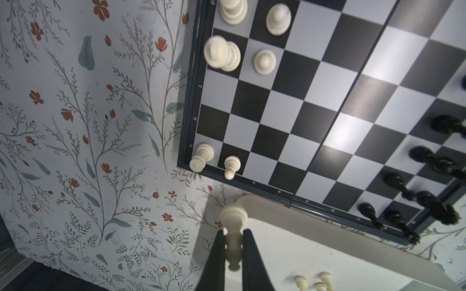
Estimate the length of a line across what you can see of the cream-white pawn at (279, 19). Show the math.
True size ≈ 1.6 cm
Edge pixels: (266, 19), (290, 19)
Size in the image = 290 - 266 = 24 px
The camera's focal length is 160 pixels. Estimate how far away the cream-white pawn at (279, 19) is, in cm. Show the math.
Distance = focal length × true size / size in the image = 160 × 1.6 / 24 = 10.7 cm
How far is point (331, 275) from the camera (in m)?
0.223
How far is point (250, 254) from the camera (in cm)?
7.4
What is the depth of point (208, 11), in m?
0.117
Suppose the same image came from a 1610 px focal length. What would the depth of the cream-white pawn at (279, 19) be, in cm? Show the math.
Distance = focal length × true size / size in the image = 1610 × 1.6 / 24 = 107.3 cm
